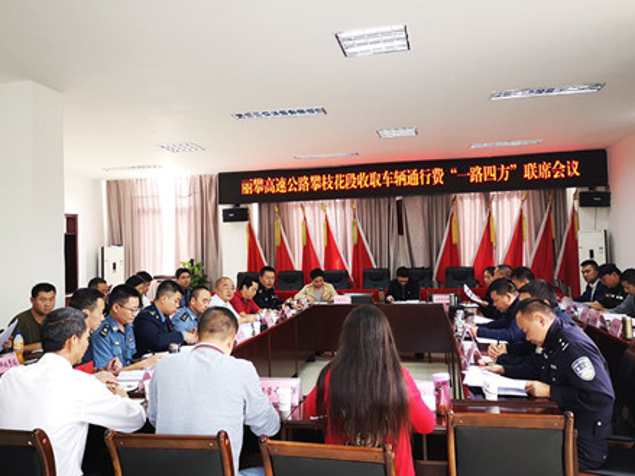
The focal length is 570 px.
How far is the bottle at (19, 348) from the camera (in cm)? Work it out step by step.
Edges: (18, 332), (19, 363)
Real size ≈ 20.2 cm
Apparent size = sqrt((19 - 18)^2 + (363 - 332)^2) = 31 px
Distance = focal length * real size / apparent size = 570 * 20.2 / 31 = 371.4 cm
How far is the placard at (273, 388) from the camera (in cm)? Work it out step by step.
Edges: (263, 390), (301, 390)
Real size ≈ 19.8 cm
Apparent size = 301 - 263 = 38 px
Distance = focal length * real size / apparent size = 570 * 19.8 / 38 = 297.0 cm
